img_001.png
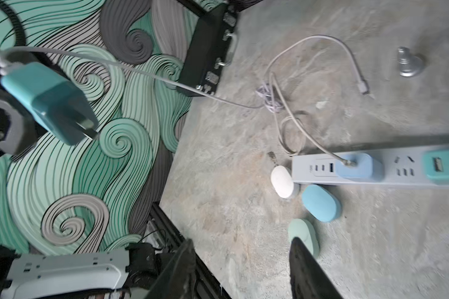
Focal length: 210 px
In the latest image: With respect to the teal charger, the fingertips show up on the right side of the frame.
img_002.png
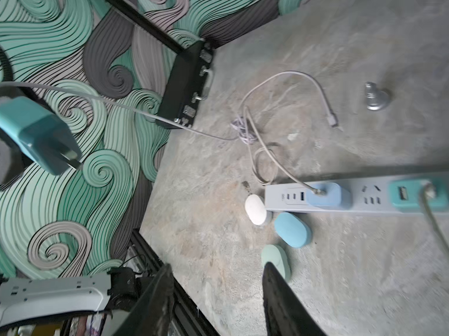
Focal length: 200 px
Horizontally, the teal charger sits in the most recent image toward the left.
